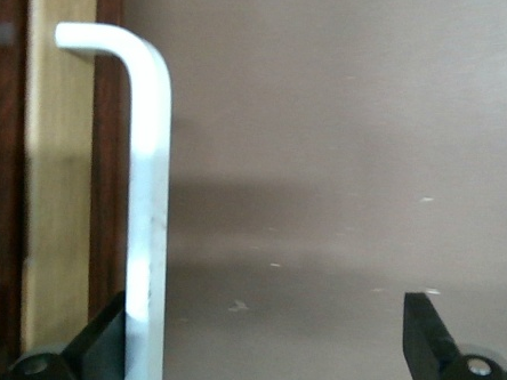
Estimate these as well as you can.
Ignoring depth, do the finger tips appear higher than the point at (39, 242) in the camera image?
no
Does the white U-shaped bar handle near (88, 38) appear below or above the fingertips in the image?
above
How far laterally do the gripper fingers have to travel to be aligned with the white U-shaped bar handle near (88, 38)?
0.054 m left
